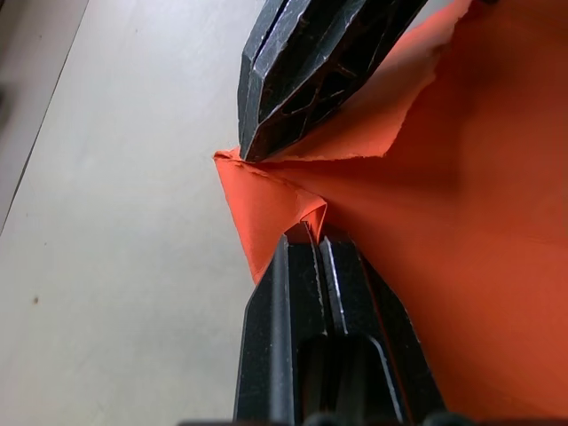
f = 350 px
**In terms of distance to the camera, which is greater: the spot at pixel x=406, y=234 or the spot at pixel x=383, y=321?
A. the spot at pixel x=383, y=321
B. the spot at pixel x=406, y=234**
B

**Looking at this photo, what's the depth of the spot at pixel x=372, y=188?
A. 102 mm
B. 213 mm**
A

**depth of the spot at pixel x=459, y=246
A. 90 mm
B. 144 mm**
A

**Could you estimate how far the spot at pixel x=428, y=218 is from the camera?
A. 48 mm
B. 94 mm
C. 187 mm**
B

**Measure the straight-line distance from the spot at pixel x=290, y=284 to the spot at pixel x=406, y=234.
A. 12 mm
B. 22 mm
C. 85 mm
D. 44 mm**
D

